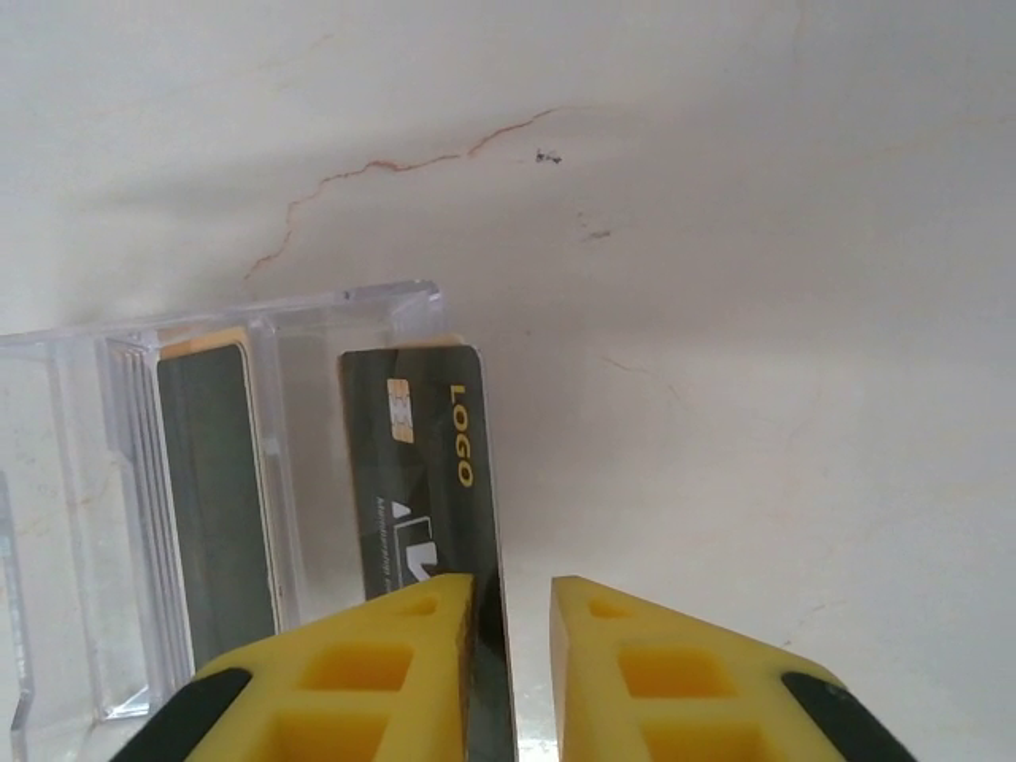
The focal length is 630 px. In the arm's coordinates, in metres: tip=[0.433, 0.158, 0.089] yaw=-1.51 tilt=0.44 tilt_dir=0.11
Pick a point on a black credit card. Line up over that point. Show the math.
Black credit card: pixel (418, 475)
Spot straight below the gripper: (514, 593)
Offset right in the image ≈ -0.018 m
Offset up in the image ≈ 0.016 m
Image right, in the arm's axes = (cos(yaw), sin(yaw)) = (cos(-1.51), sin(-1.51)) = (0.061, -0.998)
Image up, in the arm's axes = (-sin(yaw), cos(yaw)) = (0.998, 0.061)
Move = offset right × image right + offset up × image up = -0.018 × (0.061, -0.998) + 0.016 × (0.998, 0.061) = (0.015, 0.019) m
Target = tip + move = (0.433, 0.158) + (0.015, 0.019) = (0.448, 0.177) m
Distance to move = √(0.015² + 0.019²) = 0.024 m
Lined up before the move (within 0.02 m)? 0.024 ≥ 0.02, so no
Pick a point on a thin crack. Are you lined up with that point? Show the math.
Thin crack: pixel (397, 161)
Spot straight below the gripper: (514, 593)
Offset right in the image ≈ -0.032 m
Offset up in the image ≈ 0.089 m
Image right, in the arm's axes = (cos(yaw), sin(yaw)) = (cos(-1.51), sin(-1.51)) = (0.061, -0.998)
Image up, in the arm's axes = (-sin(yaw), cos(yaw)) = (0.998, 0.061)
Move = offset right × image right + offset up × image up = -0.032 × (0.061, -0.998) + 0.089 × (0.998, 0.061) = (0.087, 0.037) m
Target = tip + move = (0.433, 0.158) + (0.087, 0.037) = (0.520, 0.195) m
Distance to move = √(0.087² + 0.037²) = 0.095 m
Lined up (within 0.02 m)? 0.095 ≥ 0.02, so no
